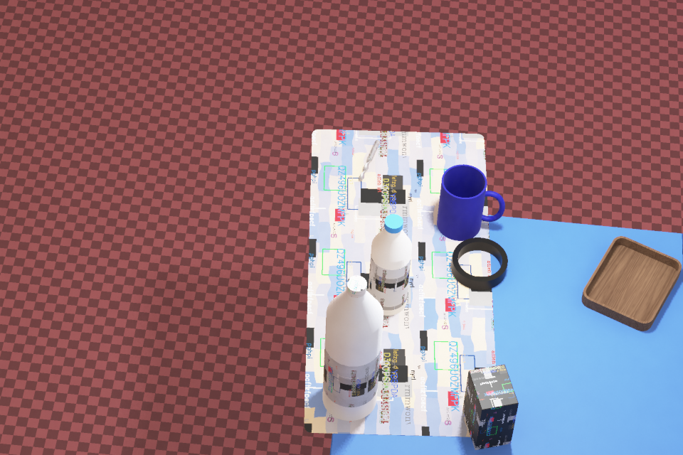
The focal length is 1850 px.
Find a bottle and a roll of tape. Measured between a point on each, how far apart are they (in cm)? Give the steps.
Bottle: at (390, 266), depth: about 300.8 cm
Roll of tape: at (484, 247), depth: about 319.8 cm
Offset in the image plane: about 16.9 cm
Depth offset = 319.8 - 300.8 = 19.0 cm
Straight-line distance = sqrt(offset in the image plane^2 + depth offset^2) = sqrt(16.9^2 + 19.0^2) = 25.4 cm
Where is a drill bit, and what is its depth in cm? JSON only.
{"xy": [369, 159], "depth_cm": 332.2}
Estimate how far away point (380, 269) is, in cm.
302.4
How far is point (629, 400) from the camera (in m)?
3.023
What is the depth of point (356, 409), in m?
2.958
